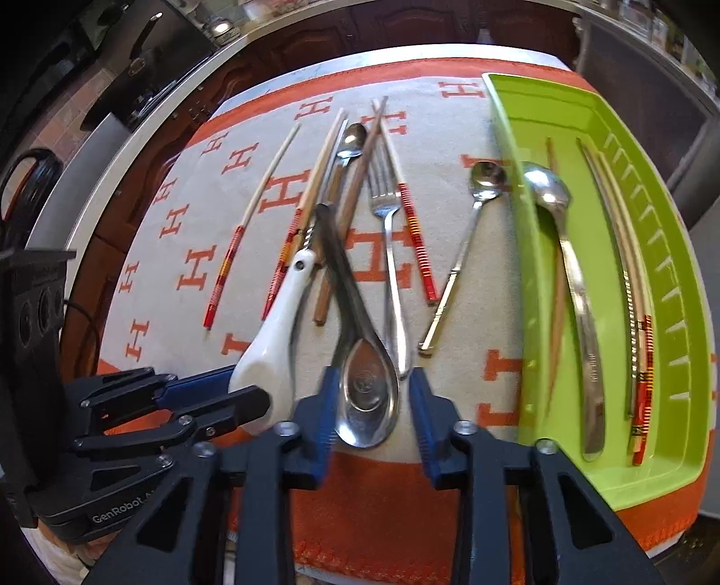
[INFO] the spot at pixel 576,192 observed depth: 14.9cm
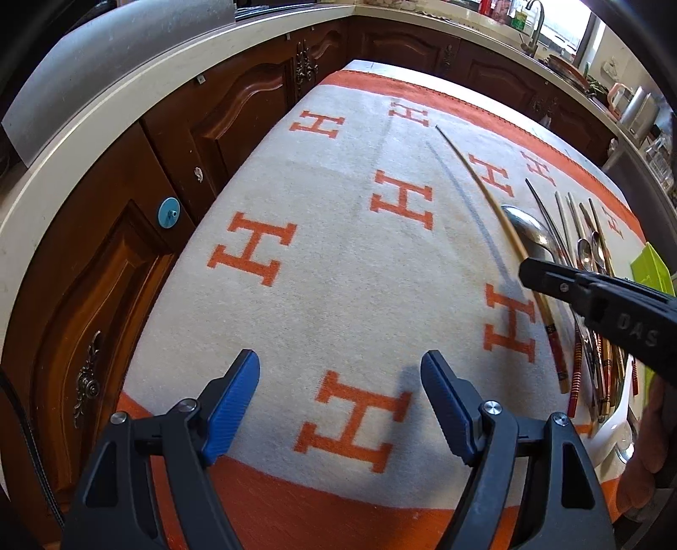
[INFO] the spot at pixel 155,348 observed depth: 12.3cm
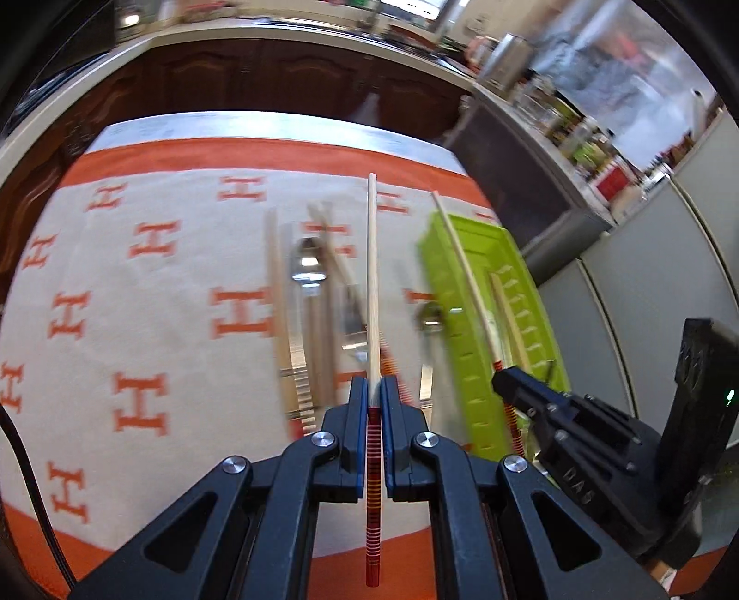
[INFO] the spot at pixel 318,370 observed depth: 20.7cm
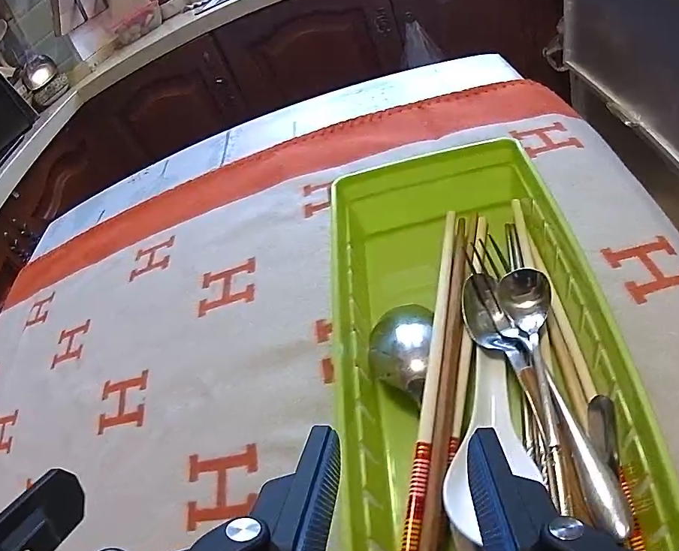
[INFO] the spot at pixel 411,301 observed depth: 25.7cm
